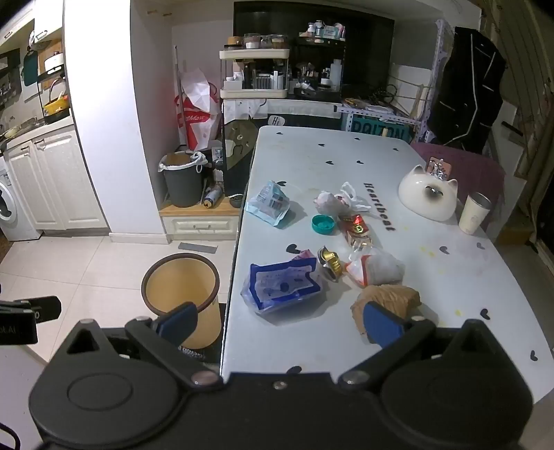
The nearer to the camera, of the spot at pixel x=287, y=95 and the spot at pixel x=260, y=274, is the spot at pixel x=260, y=274.
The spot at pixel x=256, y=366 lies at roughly 33.2 centimetres from the camera.
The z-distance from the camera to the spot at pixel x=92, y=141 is 104.8 centimetres.
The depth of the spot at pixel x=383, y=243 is 54.0 centimetres.
